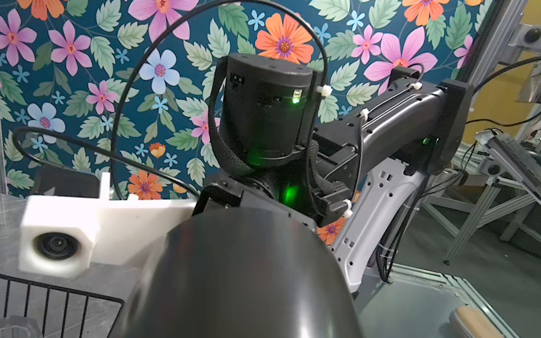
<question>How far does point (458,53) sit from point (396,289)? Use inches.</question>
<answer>20.2</answer>
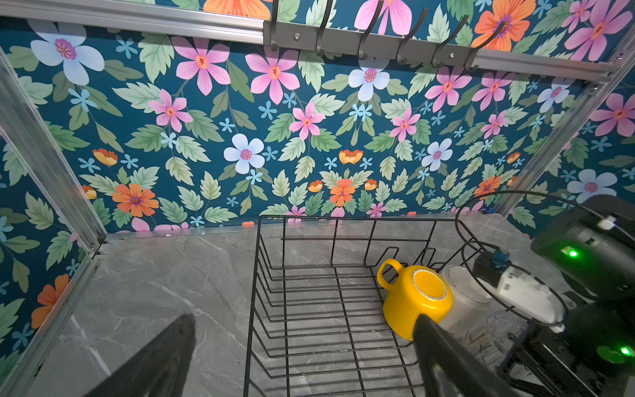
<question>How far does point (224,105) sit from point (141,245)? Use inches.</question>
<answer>13.7</answer>
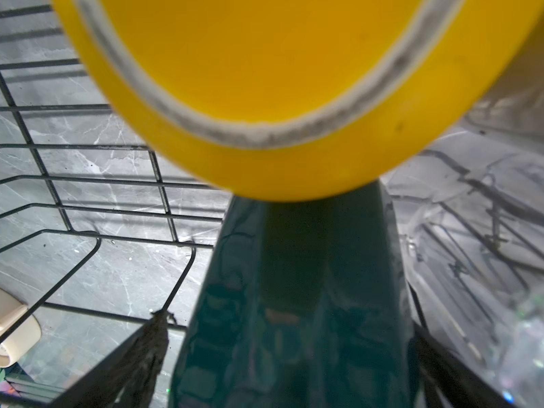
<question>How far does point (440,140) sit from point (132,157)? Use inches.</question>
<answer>8.9</answer>
